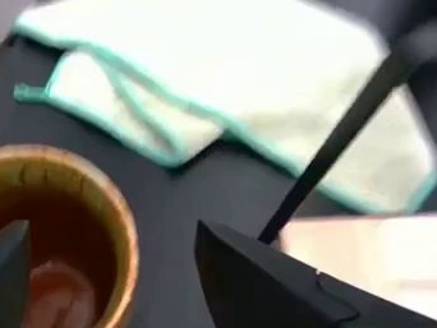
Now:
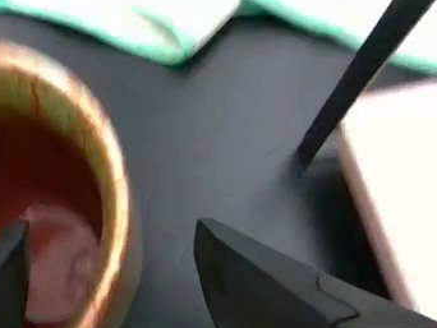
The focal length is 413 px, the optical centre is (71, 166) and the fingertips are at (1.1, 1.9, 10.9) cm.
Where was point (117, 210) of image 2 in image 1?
[130, 266]
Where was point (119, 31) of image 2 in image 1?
[132, 136]
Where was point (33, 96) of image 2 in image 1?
[80, 186]
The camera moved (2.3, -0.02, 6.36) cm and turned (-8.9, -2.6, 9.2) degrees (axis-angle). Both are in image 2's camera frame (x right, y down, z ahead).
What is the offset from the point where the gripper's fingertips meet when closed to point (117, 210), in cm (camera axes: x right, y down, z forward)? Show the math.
In image 1: (130, 266)
Lens distortion: small
With the camera's turn undone = (130, 266) rotated by (8.9, 2.6, -9.2) degrees = (158, 189)
Shift in x = 158 - 117 = 41 px
Pixels from centre = 158 - 71 = 87 px
Depth = (focal length * move right - pixels from centre * move ahead) / shift = (413 * 2.3 - 87 * 6.36) / 41 = (949.9 - 553.32) / 41 = 396.58 / 41 = 9.7 cm
Right of the camera = (x - centre x) * depth / focal length = (117 - 71) * 9.7 / 413 = 1.1 cm
Down from the camera = (y - centre y) * depth / focal length = (210 - 166) * 9.7 / 413 = 1.0 cm
Offset = (right, down, depth) - fingertips = (1.1, 1.0, 9.7) - (1.1, 1.9, 10.9) = (0.0, -0.9, -1.2) cm
Would the fingertips close on that exact spot? maybe
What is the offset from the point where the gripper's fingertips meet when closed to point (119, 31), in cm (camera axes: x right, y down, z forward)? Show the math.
In image 1: (132, 136)
Lens distortion: small
With the camera's turn undone = (132, 136) rotated by (8.9, 2.6, -9.2) degrees = (142, 59)
Shift in y = 59 - 31 = 28 px
Pixels from centre = 59 - 166 = -107 px
Depth = (focal length * move down - pixels from centre * move ahead) / shift = (413 * (-0.02) - (-107) * 6.36) / 28 = (-8.26 - (-680.52)) / 28 = 672.26 / 28 = 24.0 cm
Right of the camera = (x - centre x) * depth / focal length = (119 - 71) * 24.0 / 413 = 2.8 cm
Down from the camera = (y - centre y) * depth / focal length = (31 - 166) * 24.0 / 413 = -7.8 cm
Offset = (right, down, depth) - fingertips = (2.8, -7.8, 24.0) - (1.1, 1.9, 10.9) = (1.7, -9.7, 13.1) cm
Would the fingertips close on that exact spot? no
